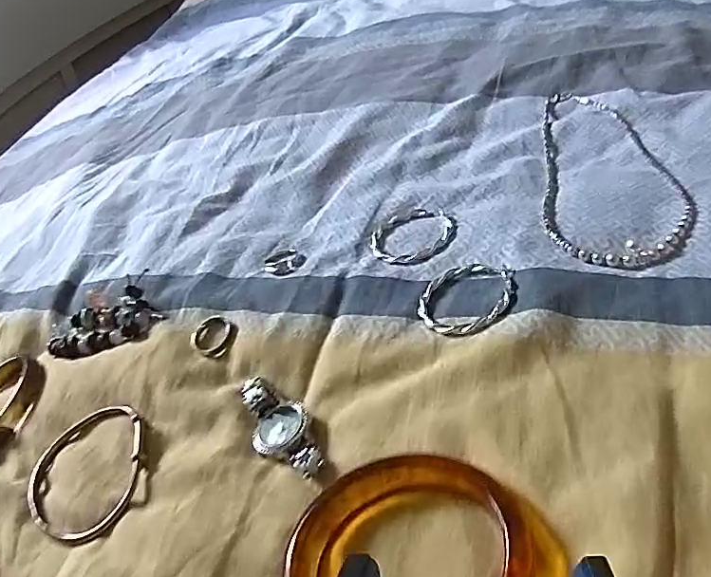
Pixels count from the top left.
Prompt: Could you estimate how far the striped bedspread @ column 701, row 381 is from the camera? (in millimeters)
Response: 165 millimeters.

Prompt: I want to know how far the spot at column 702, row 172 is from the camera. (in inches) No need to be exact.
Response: 10 inches.

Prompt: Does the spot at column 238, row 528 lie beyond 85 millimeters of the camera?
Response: Yes.

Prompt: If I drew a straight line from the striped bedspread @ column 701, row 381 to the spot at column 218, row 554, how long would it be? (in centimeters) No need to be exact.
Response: 17 centimeters.

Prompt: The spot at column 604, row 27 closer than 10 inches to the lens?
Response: No.

